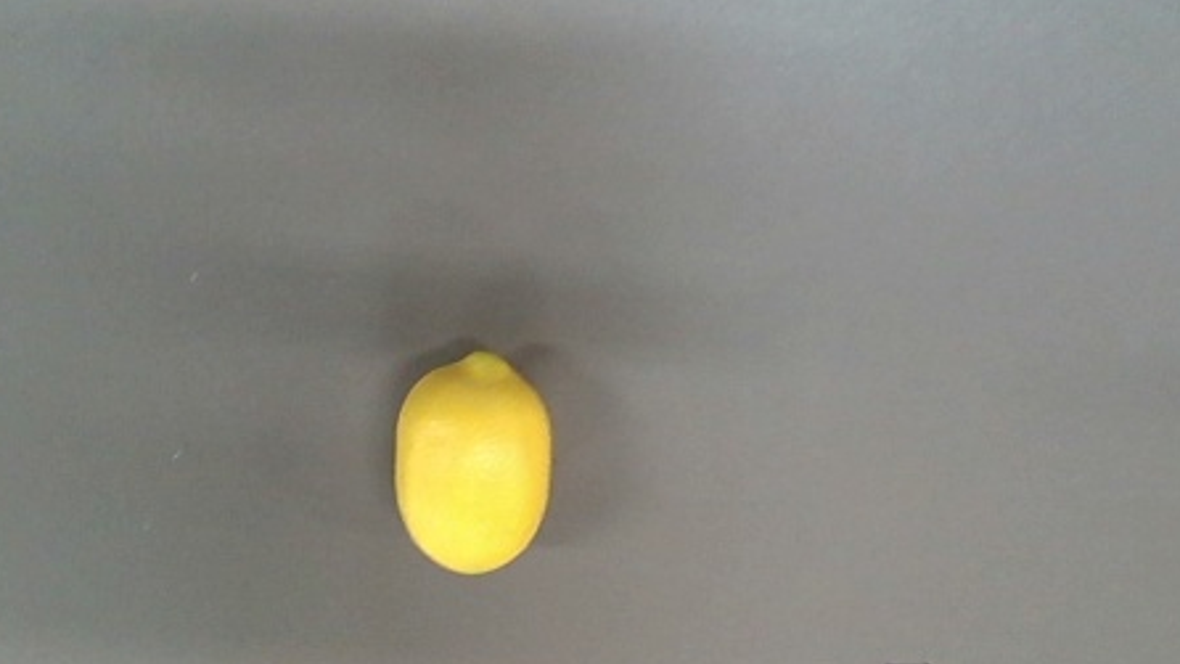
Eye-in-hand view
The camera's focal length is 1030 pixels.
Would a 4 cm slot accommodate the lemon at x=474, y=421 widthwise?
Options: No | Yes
No
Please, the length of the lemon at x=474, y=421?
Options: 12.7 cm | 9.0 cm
9.0 cm
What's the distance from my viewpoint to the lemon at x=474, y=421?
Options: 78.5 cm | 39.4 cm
39.4 cm
